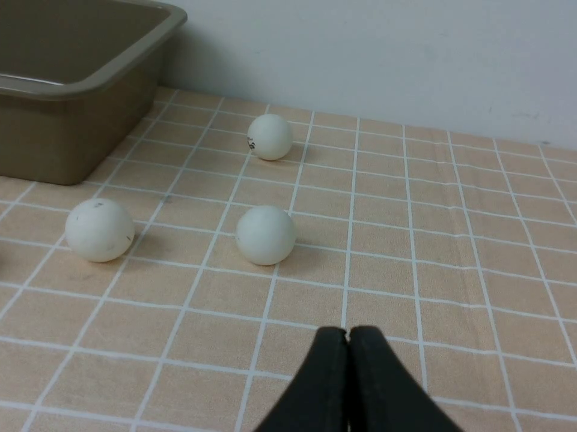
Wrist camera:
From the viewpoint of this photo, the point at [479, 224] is 432 millimeters away.
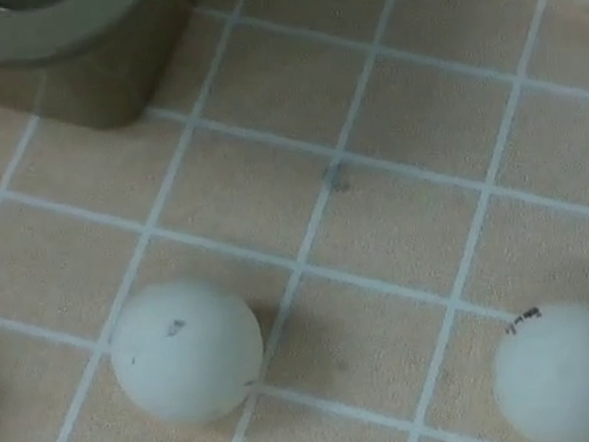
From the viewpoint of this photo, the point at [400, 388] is 348 millimeters away.
